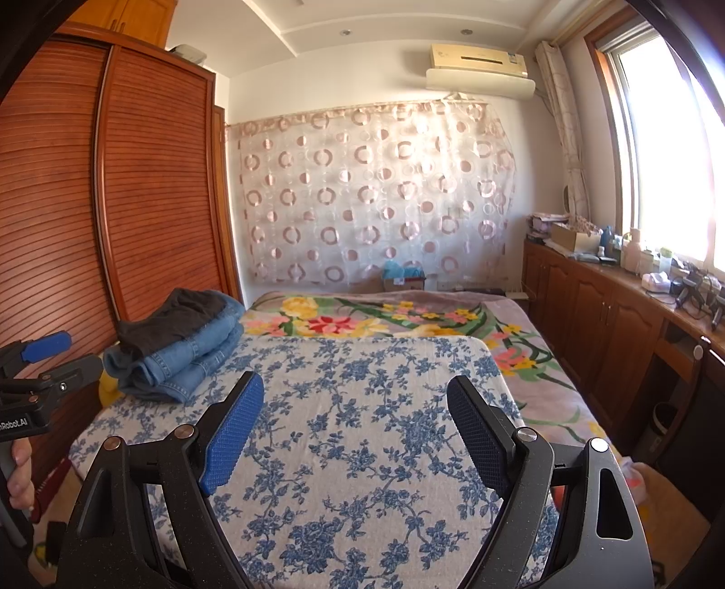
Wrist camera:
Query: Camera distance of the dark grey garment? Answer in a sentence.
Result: The dark grey garment has a depth from the camera of 41.6 cm.
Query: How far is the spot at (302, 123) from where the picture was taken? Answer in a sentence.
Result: The image puts the spot at (302, 123) at a depth of 190.3 cm.
